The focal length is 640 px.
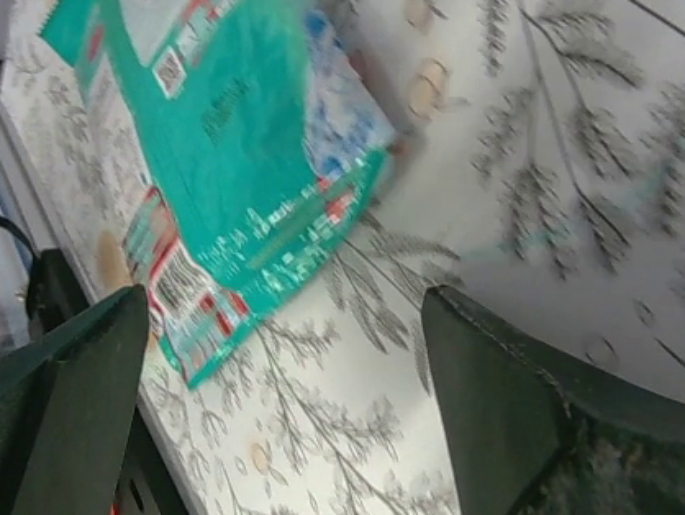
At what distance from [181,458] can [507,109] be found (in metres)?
0.195

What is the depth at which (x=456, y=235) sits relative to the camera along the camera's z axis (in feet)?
0.492

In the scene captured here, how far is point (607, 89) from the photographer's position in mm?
121

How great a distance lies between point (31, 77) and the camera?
1.220 feet

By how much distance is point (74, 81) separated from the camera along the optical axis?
12.55 inches

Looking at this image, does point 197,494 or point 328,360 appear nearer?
point 328,360

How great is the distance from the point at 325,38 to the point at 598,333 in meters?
0.094

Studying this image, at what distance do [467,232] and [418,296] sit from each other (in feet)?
0.072

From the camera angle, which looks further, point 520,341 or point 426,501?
point 426,501

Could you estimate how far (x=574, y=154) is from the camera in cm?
12.8

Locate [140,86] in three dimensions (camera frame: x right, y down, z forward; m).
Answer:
(-0.067, -0.057, 0.206)

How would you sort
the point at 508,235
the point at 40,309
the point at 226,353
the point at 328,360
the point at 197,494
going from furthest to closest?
the point at 40,309, the point at 197,494, the point at 226,353, the point at 328,360, the point at 508,235

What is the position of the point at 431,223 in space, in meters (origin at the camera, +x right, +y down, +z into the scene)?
(0.021, -0.008, 0.155)

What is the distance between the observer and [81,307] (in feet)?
1.055

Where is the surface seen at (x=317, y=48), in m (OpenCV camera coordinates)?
(-0.007, -0.053, 0.161)

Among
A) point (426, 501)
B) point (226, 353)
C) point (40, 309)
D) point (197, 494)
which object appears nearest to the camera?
point (426, 501)

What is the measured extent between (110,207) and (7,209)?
7.15 inches

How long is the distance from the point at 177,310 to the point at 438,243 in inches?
4.10

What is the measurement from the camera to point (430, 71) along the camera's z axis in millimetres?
151

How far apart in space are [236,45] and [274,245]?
0.057 metres

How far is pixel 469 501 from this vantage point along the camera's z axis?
120 millimetres

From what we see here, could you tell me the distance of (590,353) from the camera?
0.129m

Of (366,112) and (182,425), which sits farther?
(182,425)
